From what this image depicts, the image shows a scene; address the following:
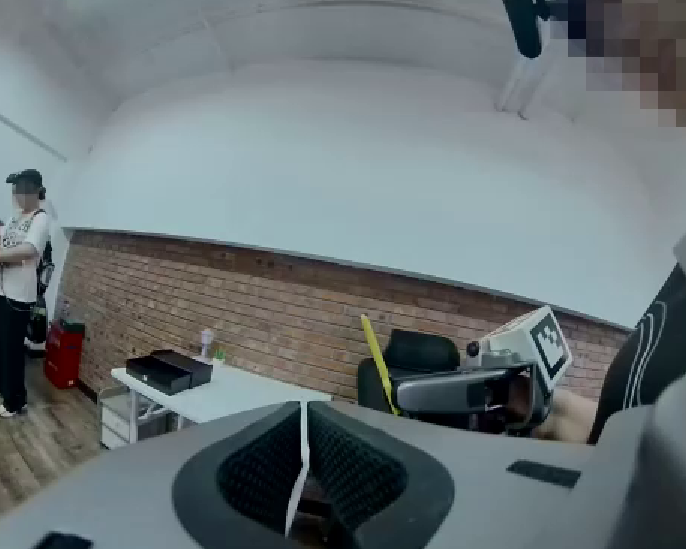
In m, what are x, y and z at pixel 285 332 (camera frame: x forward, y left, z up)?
(1.124, 0.296, -0.306)

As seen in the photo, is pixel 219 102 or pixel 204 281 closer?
pixel 204 281

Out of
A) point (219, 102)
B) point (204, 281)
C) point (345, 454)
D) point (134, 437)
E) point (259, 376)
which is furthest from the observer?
point (219, 102)

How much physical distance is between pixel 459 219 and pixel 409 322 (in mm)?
572

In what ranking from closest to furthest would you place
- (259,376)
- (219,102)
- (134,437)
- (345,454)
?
(345,454), (134,437), (259,376), (219,102)

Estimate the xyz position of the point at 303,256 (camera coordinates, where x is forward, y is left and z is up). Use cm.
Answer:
(111.6, 19.6, 9.2)

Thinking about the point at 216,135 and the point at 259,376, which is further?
the point at 216,135

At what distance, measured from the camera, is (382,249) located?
108.0cm

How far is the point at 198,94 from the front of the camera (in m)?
1.376

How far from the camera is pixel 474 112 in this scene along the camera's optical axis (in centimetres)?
119.4

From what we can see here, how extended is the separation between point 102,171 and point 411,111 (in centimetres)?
256.8

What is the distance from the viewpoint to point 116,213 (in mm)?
1177

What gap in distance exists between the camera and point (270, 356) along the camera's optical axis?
3.582ft

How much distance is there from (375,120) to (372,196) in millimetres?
516

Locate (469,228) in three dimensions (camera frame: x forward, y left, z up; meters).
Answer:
(1.091, -0.633, 0.234)

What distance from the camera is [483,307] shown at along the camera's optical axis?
1152 millimetres

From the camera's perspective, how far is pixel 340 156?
118.2cm

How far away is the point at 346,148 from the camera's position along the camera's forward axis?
1189 millimetres

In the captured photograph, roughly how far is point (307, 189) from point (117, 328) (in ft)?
5.426

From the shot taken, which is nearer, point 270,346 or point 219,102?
point 270,346

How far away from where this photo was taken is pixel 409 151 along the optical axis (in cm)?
117.1

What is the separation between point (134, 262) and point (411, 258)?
184.0 cm

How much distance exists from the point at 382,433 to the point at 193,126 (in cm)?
202.4
